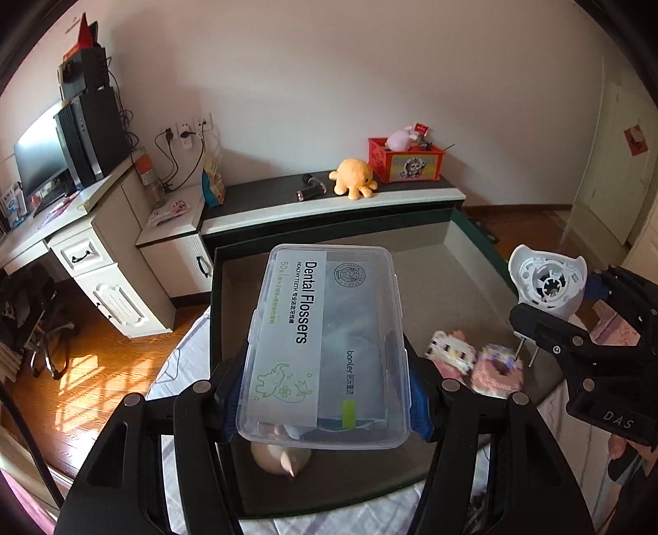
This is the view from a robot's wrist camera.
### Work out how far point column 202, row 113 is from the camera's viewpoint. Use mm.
870 millimeters.

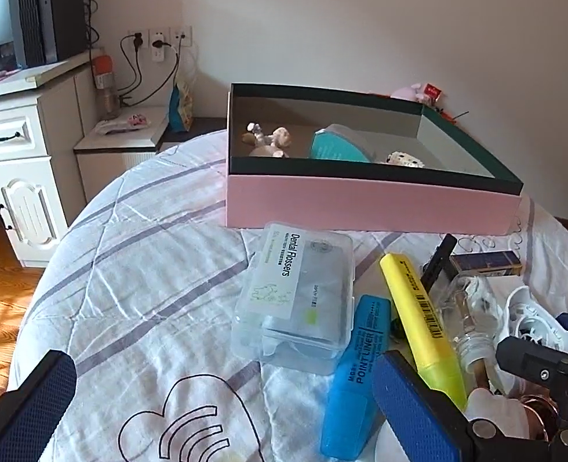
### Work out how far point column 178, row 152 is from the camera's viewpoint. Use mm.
371 millimeters.

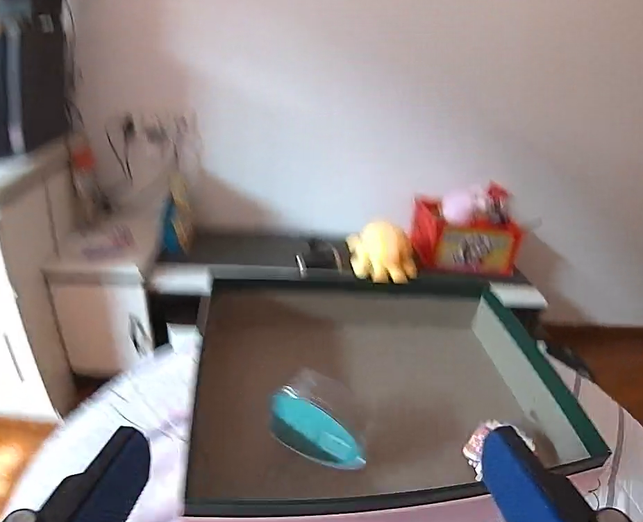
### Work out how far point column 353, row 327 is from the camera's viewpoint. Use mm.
412 millimeters.

